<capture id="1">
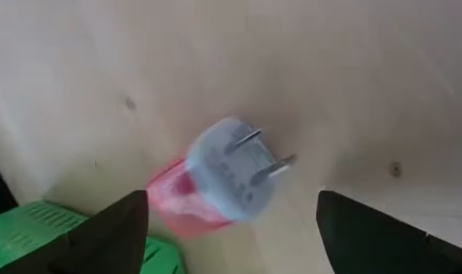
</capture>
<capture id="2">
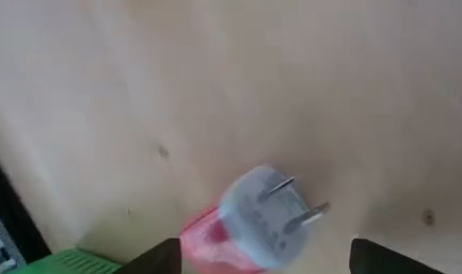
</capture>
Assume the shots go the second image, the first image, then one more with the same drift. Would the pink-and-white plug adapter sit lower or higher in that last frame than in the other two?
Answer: higher
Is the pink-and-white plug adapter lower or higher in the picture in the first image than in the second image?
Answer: higher
